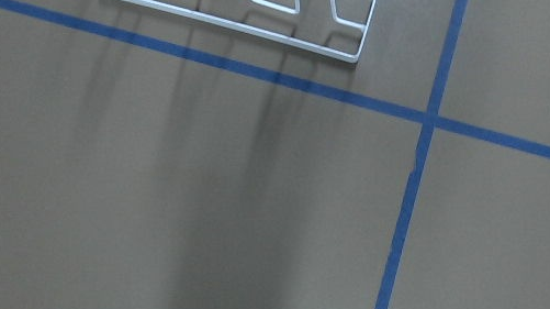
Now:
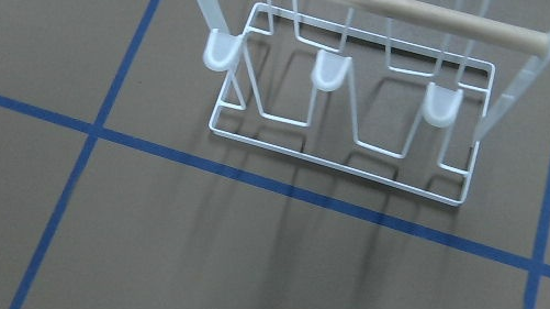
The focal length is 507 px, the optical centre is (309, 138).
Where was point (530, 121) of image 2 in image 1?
out of view
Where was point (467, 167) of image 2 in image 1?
[365, 21]
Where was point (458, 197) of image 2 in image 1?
[355, 52]
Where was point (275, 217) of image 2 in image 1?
[169, 79]
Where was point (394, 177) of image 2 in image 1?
[291, 35]
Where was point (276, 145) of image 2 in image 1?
[166, 4]
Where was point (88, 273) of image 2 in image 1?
out of view
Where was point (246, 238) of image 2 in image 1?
[141, 101]
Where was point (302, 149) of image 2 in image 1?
[197, 8]
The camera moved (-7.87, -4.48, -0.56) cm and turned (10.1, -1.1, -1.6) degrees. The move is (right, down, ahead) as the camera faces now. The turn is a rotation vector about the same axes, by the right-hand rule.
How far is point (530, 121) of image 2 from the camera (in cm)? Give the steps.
Same point in image 1: out of view, so can't triangulate
Depth ≈ 44.8 cm
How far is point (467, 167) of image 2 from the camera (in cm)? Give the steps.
Same point in image 1: (365, 21)
Lens distortion: small
Corrected for the turn = (365, 21) rotated by (-10.1, 1.1, 1.6) degrees = (375, 114)
Shift in x = 375 - 467 = -92 px
Pixels from centre = 375 - 309 = 66 px
Depth = (focal length · move right - pixels from centre · move ahead) / shift = (507 · (-7.87) - 66 · (-0.56)) / (-92) = (-3990.09 - (-36.96)) / (-92) = -3953.13 / (-92) = 43.0 cm
